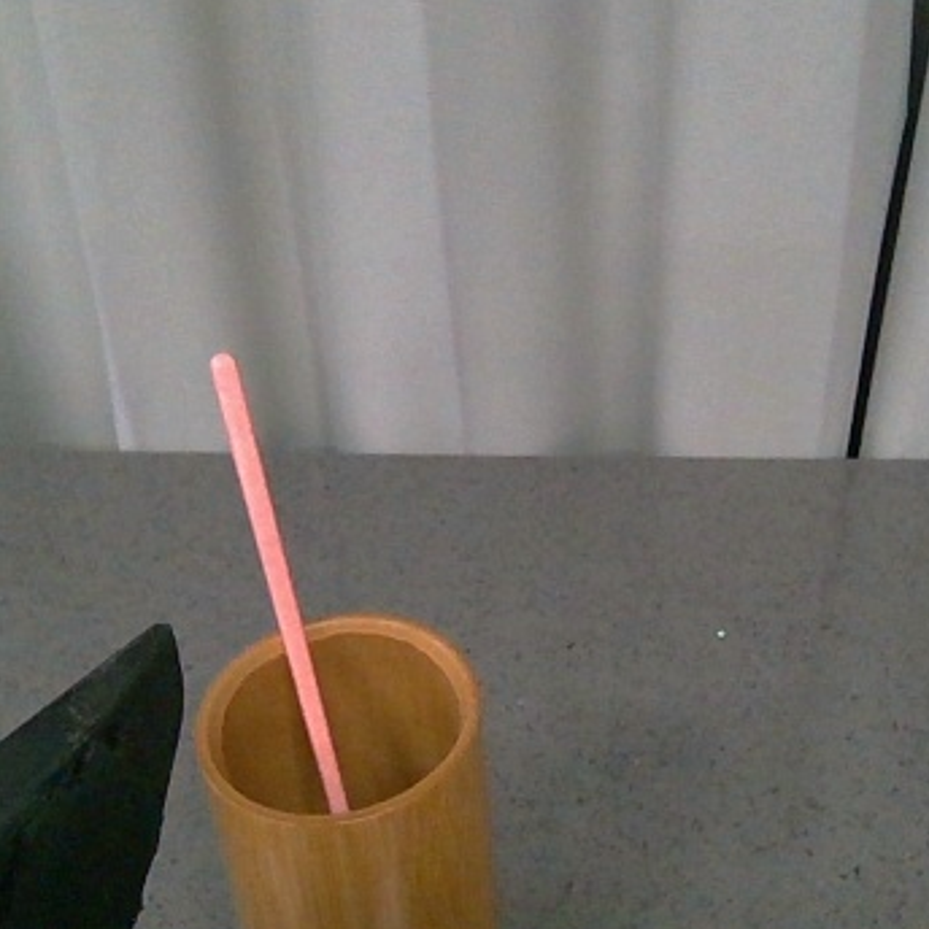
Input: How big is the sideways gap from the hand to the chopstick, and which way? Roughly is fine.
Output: 79 mm to the left
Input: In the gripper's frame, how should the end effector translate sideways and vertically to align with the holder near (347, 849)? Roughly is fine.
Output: 51 mm to the left; 161 mm down
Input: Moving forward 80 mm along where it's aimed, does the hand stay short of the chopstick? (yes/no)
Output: yes
